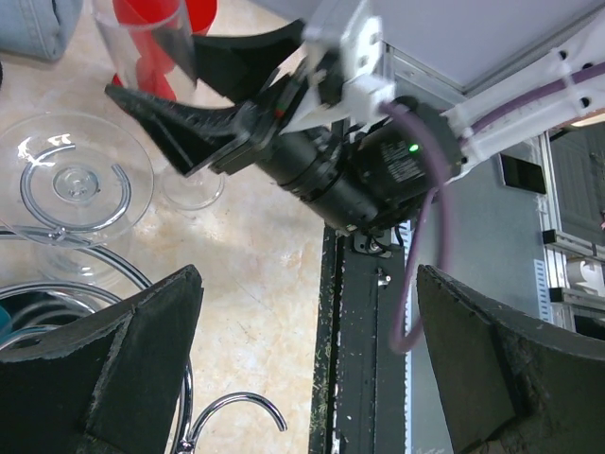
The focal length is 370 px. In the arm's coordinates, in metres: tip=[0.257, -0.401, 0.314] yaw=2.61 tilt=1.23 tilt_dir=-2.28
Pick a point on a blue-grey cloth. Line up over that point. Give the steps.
Blue-grey cloth: at (36, 27)
Where the gripper would land: (193, 320)
Gap right in the picture ≈ -0.189 m
Gap up in the picture ≈ 0.272 m
Picture right, in the arm's axes = (cos(yaw), sin(yaw)) = (cos(2.61), sin(2.61)) = (-0.862, 0.507)
Picture up, in the arm's axes = (-sin(yaw), cos(yaw)) = (-0.507, -0.862)
Move = gap right · picture right + gap up · picture up = -0.189 · (-0.862, 0.507) + 0.272 · (-0.507, -0.862) = (0.025, -0.330) m
Target = tip + move = (0.257, -0.401) + (0.025, -0.330) = (0.282, -0.731) m
Distance to move = √(0.025² + (-0.330)²) = 0.331 m
Lined up before the move (within 0.02 m)? 0.331 ≥ 0.02, so no
